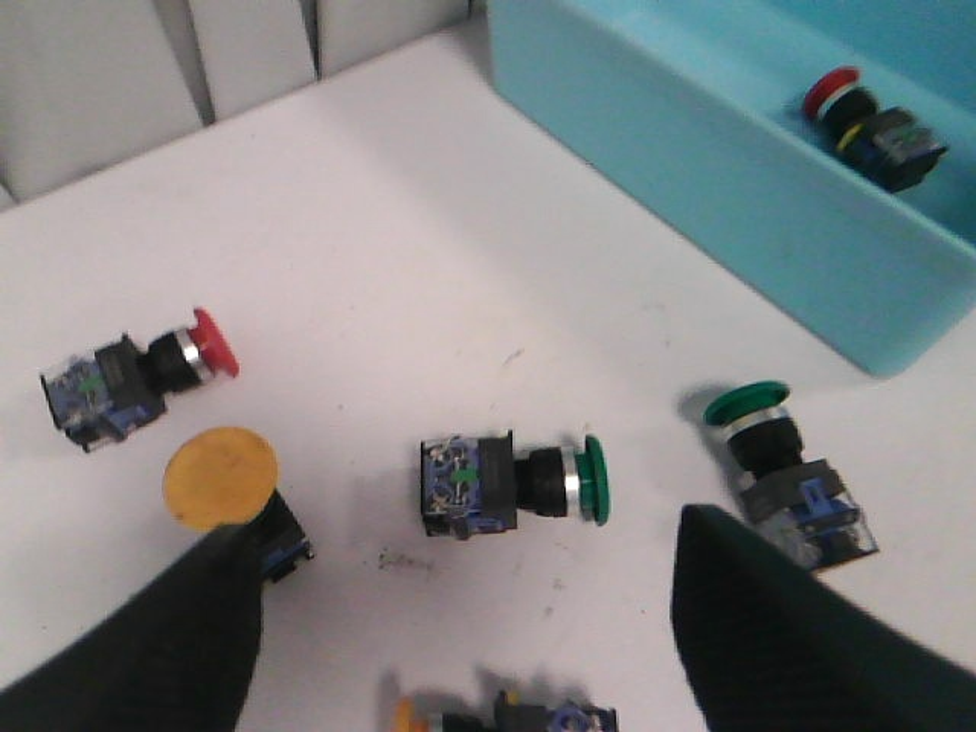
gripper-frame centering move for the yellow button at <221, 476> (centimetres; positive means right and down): -8.2, 5.3
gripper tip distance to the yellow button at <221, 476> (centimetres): 14.8
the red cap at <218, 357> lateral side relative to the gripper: left
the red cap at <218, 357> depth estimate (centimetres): 31.3
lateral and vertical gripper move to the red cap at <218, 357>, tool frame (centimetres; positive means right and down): -10.9, 4.7
